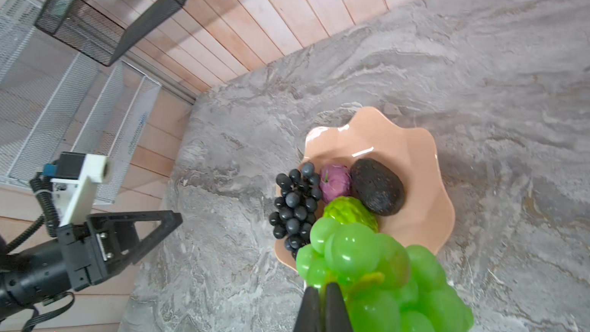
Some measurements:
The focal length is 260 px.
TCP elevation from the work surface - 10.6 inches
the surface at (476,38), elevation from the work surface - 0.0 inches
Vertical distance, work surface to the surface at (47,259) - 10.7 inches
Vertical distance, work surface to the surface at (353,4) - 0.9 inches
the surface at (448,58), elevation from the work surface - 0.0 inches
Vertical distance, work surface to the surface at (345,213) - 2.9 inches
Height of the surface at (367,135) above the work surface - 1.5 inches
